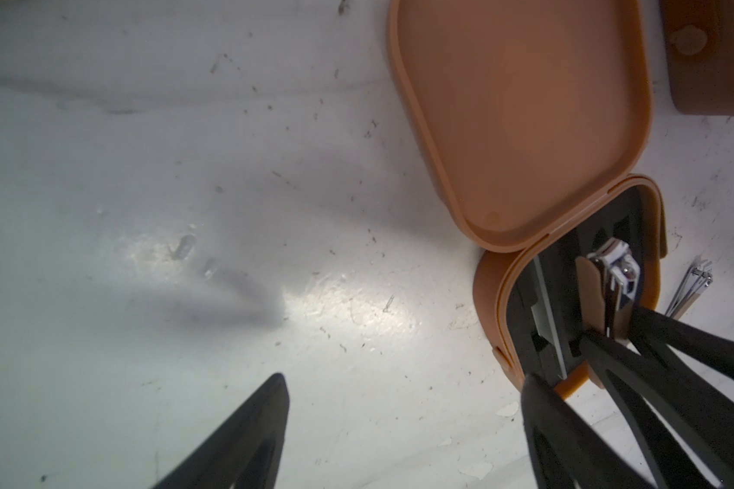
**From the wrist camera view, how far is the brown rounded-square plastic case at pixel [517, 57] from the fingertips?
A. 11.9 centimeters
B. 4.5 centimeters
C. 7.3 centimeters
D. 2.8 centimeters**
A. 11.9 centimeters

